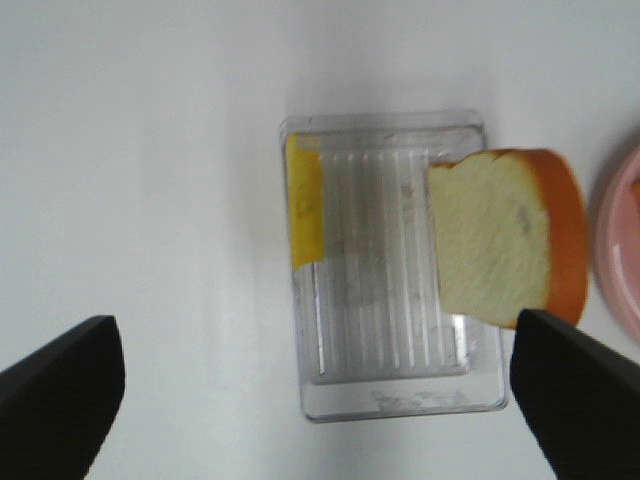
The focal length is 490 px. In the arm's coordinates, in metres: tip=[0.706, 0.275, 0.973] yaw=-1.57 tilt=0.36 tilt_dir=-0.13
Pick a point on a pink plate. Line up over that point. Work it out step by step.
Pink plate: at (618, 215)
Going straight down, the gripper lands at: (296, 265)
Error right in the picture ≈ 0.239 m
Error up in the picture ≈ 0.037 m
Picture right, in the arm's axes = (cos(yaw), sin(yaw)) = (cos(-1.57), sin(-1.57)) = (0.001, -1.000)
Picture up, in the arm's axes = (-sin(yaw), cos(yaw)) = (1.000, 0.001)
Move = error right × picture right + error up × picture up = 0.239 × (0.001, -1.000) + 0.037 × (1.000, 0.001) = (0.037, -0.239) m
Target = tip + move = (0.706, 0.275) + (0.037, -0.239) = (0.743, 0.036) m
Distance to move = √(0.037² + (-0.239)²) = 0.242 m
Already lined up (within 0.02 m)? 0.242 ≥ 0.02, so no
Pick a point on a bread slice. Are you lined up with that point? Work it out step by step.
Bread slice: at (507, 210)
Going straight down, the gripper lands at: (296, 265)
Error right in the picture ≈ 0.109 m
Error up in the picture ≈ 0.037 m
Picture right, in the arm's axes = (cos(yaw), sin(yaw)) = (cos(-1.57), sin(-1.57)) = (0.001, -1.000)
Picture up, in the arm's axes = (-sin(yaw), cos(yaw)) = (1.000, 0.001)
Move = error right × picture right + error up × picture up = 0.109 × (0.001, -1.000) + 0.037 × (1.000, 0.001) = (0.037, -0.109) m
Target = tip + move = (0.706, 0.275) + (0.037, -0.109) = (0.743, 0.166) m
Distance to move = √(0.037² + (-0.109)²) = 0.115 m
Lined up (within 0.02 m)? 0.115 ≥ 0.02, so no
